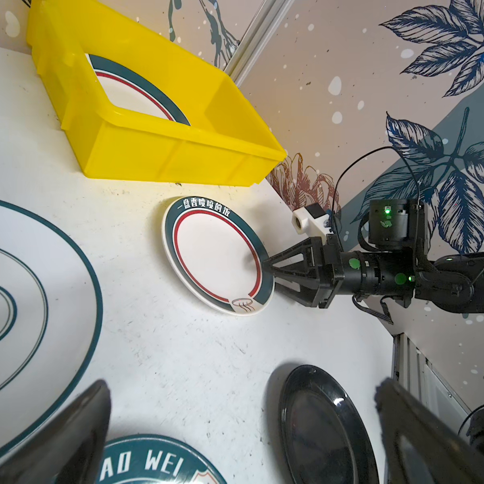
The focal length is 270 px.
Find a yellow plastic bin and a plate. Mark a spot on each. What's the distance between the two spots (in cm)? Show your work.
Yellow plastic bin: at (127, 145), depth ≈ 31.1 cm
Plate: at (215, 251), depth ≈ 38.9 cm
Gap across the image ≈ 15.0 cm
Depth gap = 38.9 − 31.1 = 7.8 cm
Total distance = √(gap across the image² + depth gap²) = √(15.0² + 7.8²) = 16.9 cm
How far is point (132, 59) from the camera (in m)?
0.466
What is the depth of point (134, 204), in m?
0.344
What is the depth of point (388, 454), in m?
0.088
